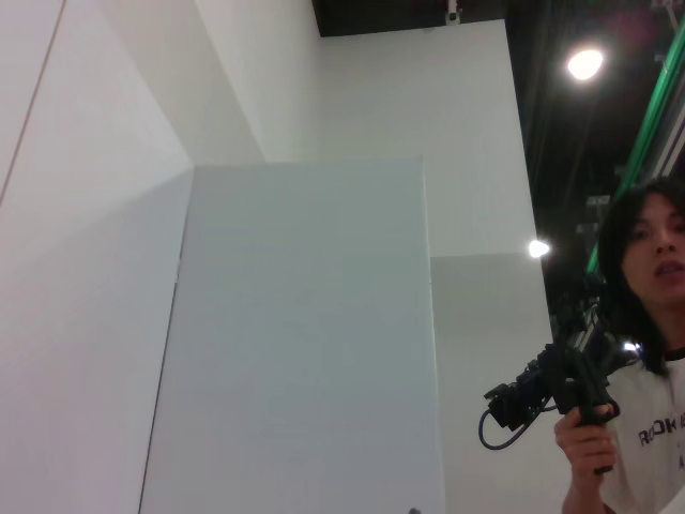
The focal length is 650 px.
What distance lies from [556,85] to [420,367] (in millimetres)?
3955

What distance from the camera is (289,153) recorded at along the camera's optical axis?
2051 mm

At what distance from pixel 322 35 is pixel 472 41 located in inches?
25.54

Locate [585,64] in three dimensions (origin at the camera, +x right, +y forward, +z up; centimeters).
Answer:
(147.2, 387.1, 115.4)

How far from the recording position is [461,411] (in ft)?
6.467

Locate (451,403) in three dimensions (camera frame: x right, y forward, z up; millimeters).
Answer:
(353, 1996, -436)

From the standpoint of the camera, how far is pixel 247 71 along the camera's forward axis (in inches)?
64.64

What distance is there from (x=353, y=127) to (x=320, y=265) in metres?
1.684

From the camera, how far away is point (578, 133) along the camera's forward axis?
185.49 inches

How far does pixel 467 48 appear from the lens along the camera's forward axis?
107.35 inches

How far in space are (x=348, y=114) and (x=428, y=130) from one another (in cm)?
34.0

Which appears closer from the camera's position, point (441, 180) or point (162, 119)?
point (162, 119)

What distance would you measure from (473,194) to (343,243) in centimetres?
143.5

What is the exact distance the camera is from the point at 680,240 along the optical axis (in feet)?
3.501

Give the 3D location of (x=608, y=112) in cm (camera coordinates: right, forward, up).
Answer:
(185.7, 448.1, 100.7)

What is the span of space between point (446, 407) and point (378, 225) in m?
1.109

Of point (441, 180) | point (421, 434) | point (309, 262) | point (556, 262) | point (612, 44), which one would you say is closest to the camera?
point (421, 434)

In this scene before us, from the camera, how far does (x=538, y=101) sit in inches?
179.06

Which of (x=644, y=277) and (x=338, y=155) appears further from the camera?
(x=338, y=155)

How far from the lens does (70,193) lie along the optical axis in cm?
75.1

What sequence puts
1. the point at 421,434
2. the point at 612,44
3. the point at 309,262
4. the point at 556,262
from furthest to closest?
1. the point at 556,262
2. the point at 612,44
3. the point at 309,262
4. the point at 421,434

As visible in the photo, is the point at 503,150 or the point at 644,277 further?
the point at 503,150

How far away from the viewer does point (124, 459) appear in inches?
32.77
